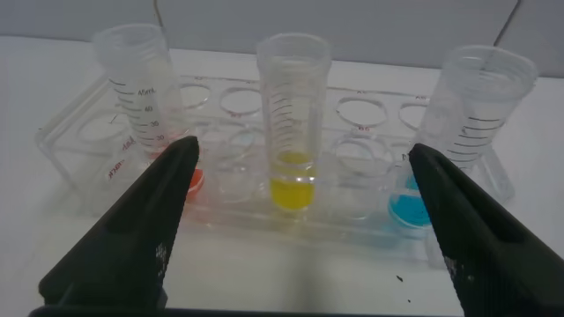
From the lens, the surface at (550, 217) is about 20.2 centimeters away.
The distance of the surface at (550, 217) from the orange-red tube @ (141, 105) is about 27.5 centimeters.
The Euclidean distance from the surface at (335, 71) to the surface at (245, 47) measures 11.9 centimeters.
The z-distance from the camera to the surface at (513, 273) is 6.7 centimeters.
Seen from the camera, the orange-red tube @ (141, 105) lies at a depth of 13.1 centimeters.
